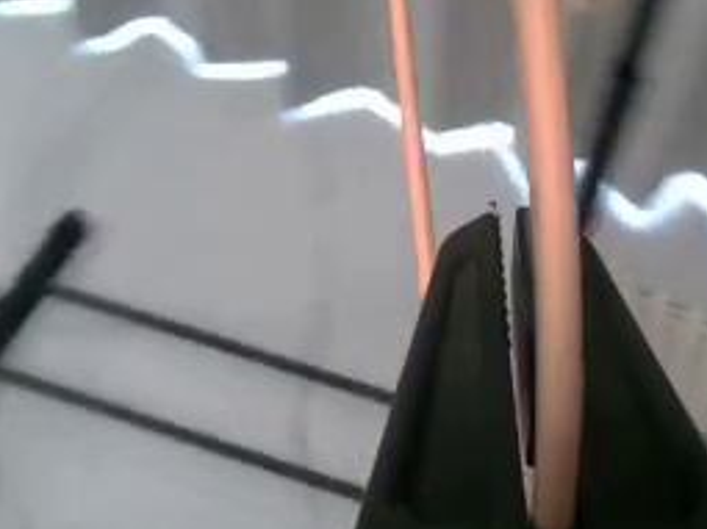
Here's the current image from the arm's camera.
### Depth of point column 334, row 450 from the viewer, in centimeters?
Depth: 120.3 cm.

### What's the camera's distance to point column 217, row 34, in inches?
The depth is 61.3 in.

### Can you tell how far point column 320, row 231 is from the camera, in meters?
Maybe 1.399 m.

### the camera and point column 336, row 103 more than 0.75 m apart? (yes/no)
Yes.

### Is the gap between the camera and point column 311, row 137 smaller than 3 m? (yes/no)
Yes.

